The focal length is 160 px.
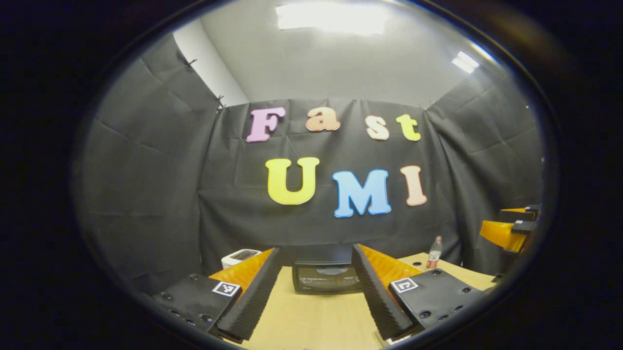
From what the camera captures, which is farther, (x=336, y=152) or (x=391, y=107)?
(x=391, y=107)

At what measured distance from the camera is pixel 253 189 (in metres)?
0.963

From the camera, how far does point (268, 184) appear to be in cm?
97.3

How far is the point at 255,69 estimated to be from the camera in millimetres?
1992

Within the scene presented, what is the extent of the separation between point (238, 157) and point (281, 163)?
0.342 meters

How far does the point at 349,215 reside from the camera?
921mm

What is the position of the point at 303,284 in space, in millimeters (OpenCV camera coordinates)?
(-31, 501, 498)

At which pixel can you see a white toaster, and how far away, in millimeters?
[240, 256], 610 millimeters

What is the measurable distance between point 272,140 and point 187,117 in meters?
0.732

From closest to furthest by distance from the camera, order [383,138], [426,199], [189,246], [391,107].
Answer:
1. [189,246]
2. [426,199]
3. [383,138]
4. [391,107]

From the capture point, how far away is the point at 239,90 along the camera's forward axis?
7.737ft

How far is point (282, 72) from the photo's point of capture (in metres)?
2.124

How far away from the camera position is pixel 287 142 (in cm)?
109.4

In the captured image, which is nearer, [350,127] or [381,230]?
[381,230]

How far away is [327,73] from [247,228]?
2783 mm

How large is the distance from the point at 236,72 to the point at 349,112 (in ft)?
8.140

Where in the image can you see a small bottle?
[434,253]

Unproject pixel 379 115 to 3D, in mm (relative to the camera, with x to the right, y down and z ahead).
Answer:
(594, -619, 1171)

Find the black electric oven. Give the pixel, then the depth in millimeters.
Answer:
(325, 277), 495 millimeters

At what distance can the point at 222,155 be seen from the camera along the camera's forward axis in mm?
1021
